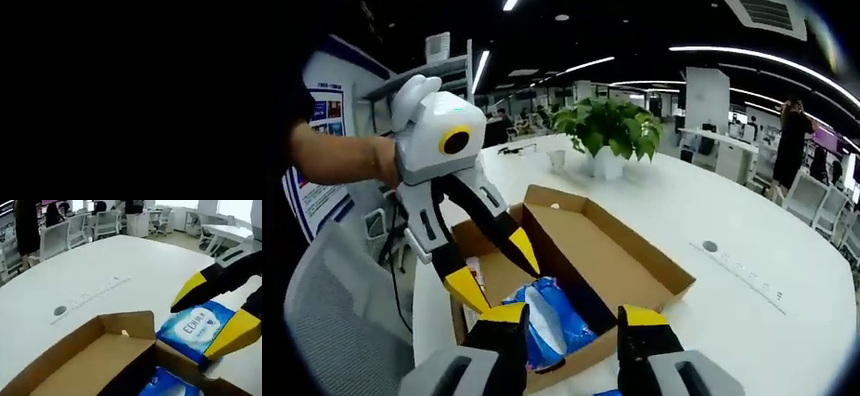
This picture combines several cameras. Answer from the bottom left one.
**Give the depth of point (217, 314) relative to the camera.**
About 312 mm from the camera.

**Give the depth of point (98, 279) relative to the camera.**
About 548 mm from the camera.

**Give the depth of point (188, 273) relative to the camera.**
About 557 mm from the camera.

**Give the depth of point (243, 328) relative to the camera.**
About 90 mm from the camera.

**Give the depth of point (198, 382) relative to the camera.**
About 162 mm from the camera.

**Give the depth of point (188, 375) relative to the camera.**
About 169 mm from the camera.

